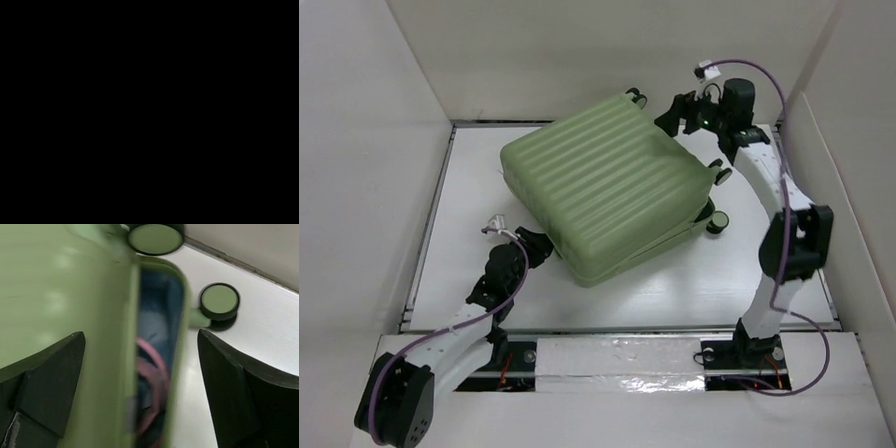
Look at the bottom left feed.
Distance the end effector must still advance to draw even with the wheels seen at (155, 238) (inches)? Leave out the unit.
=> 3.6
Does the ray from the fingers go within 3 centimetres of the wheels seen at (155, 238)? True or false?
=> true
